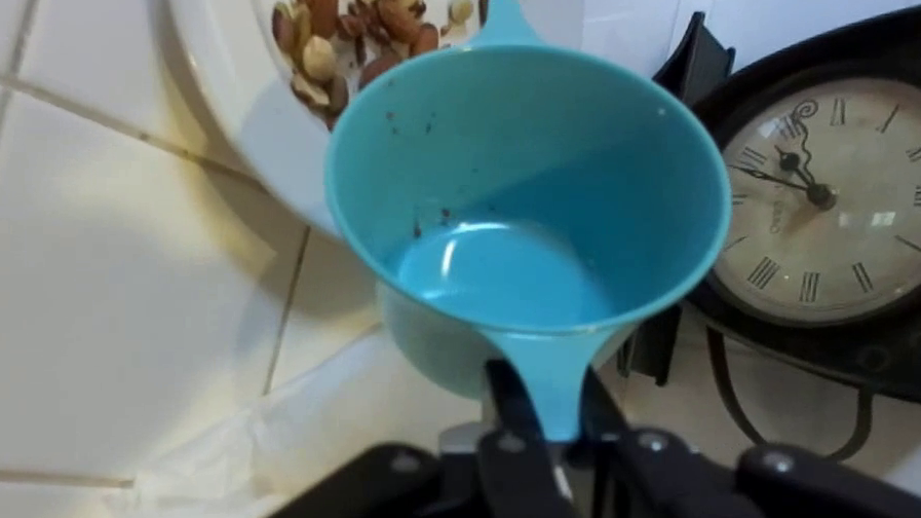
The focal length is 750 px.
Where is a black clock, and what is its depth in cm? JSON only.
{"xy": [846, 201], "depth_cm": 36.1}
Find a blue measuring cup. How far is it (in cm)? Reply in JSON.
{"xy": [517, 191], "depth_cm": 21.7}
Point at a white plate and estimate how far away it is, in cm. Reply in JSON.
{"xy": [215, 69], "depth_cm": 24.0}
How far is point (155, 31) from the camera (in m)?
0.246
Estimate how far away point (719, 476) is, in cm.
12.1
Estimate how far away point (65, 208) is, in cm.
23.3
